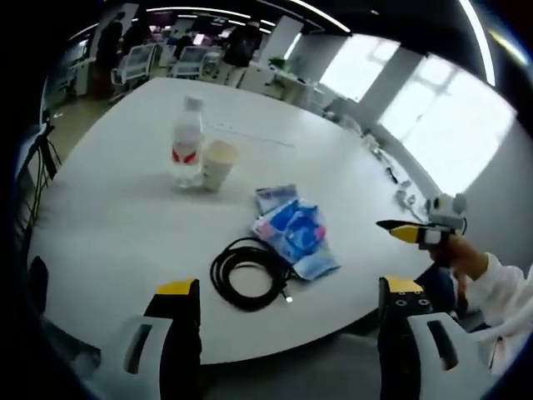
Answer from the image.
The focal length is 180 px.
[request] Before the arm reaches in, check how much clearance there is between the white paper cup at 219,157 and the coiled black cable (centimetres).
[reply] 11.0
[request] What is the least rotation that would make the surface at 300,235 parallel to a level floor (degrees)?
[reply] 12
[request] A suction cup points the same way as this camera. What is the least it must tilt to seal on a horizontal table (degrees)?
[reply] 47
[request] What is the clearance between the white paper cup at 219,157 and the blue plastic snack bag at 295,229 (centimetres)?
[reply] 9.4
